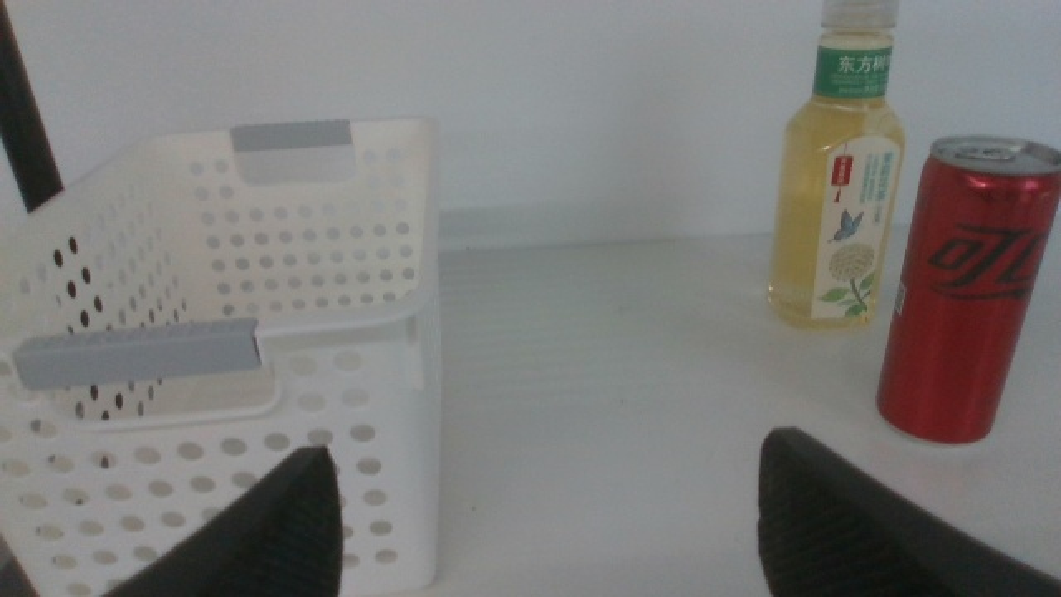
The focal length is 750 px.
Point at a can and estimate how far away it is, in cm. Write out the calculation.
Location: (965, 286)
Edge pixels: (937, 441), (1001, 137)
Size in pixels = √((1001 − 937)² + (441 − 137)²) = 311 px
True size ≈ 14.8 cm
Depth = focal length × true size / size in pixels = 750 × 14.8 / 311 = 35.7 cm
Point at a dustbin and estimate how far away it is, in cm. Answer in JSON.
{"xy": [332, 284], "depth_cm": 49.2}
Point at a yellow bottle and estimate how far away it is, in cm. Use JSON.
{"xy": [846, 183], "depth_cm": 44.0}
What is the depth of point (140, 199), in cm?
44.3
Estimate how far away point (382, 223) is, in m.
0.474
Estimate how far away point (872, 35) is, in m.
0.416
